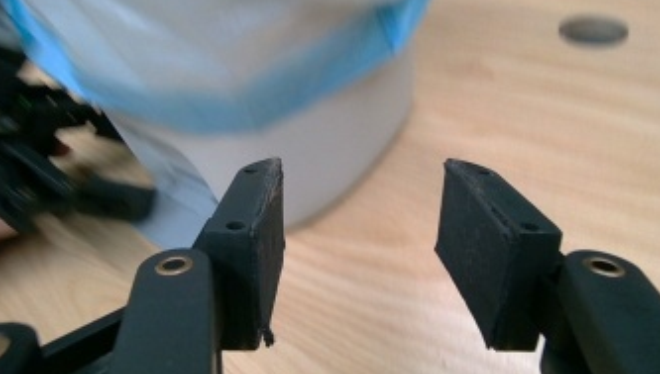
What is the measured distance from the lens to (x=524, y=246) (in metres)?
0.074

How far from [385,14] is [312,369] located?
164 millimetres

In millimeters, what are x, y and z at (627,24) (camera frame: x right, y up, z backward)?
(237, 130, -339)

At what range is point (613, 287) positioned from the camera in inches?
2.56

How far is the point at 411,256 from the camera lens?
0.230 metres

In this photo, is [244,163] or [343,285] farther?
[343,285]

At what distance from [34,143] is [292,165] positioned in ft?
0.559

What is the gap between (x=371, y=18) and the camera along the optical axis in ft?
0.614

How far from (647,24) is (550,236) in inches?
14.31

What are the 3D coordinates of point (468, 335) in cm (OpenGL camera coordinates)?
(6.3, -6.8, -19.8)

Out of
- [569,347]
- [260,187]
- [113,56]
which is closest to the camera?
[569,347]

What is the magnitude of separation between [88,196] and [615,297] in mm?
245

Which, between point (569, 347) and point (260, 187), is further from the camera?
point (260, 187)

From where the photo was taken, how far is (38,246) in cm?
28.1

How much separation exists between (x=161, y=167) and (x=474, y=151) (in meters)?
0.199

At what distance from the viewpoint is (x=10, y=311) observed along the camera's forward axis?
0.816 ft

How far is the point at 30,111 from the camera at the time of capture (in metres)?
0.262

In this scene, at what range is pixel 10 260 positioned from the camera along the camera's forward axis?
277 mm

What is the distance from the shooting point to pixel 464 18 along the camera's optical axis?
1.267ft

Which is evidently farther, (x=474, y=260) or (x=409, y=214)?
(x=409, y=214)

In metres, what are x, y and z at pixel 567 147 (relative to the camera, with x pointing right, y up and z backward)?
(0.146, 0.024, -0.263)

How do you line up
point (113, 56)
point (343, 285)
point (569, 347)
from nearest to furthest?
point (569, 347)
point (113, 56)
point (343, 285)
